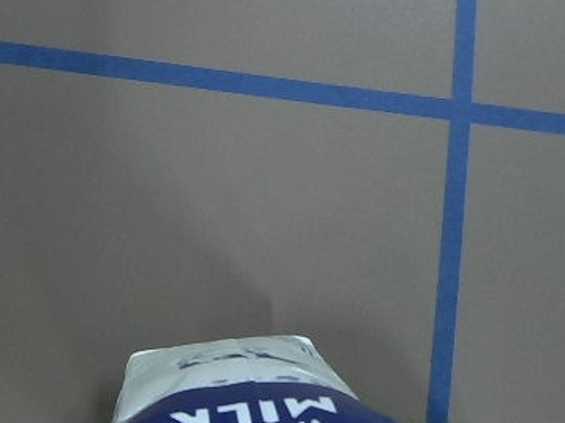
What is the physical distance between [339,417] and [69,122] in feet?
0.651

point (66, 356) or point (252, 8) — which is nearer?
point (66, 356)

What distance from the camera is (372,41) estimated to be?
0.342 meters

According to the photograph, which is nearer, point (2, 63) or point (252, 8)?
point (2, 63)

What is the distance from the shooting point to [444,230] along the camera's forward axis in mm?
345

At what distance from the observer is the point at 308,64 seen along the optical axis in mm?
336

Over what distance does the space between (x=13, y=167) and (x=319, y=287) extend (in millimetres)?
146

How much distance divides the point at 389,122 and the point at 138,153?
0.385ft

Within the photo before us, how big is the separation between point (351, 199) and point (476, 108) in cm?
7.5

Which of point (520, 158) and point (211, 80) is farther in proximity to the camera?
point (520, 158)

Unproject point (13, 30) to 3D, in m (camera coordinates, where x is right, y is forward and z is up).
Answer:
(-0.120, 0.312, 0.081)

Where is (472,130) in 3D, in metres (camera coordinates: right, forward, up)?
(0.089, 0.349, 0.039)

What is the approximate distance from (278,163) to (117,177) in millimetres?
73

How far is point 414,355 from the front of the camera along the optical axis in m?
0.340

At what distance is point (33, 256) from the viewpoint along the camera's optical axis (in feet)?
1.020

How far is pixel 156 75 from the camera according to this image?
0.323 m

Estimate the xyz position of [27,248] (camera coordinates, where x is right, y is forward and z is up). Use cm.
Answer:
(-11.1, 31.1, -1.7)

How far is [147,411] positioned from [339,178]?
0.174 m

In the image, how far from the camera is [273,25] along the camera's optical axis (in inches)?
13.14

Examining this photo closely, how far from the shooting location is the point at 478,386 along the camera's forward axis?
1.131ft

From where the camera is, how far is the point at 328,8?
33.9cm
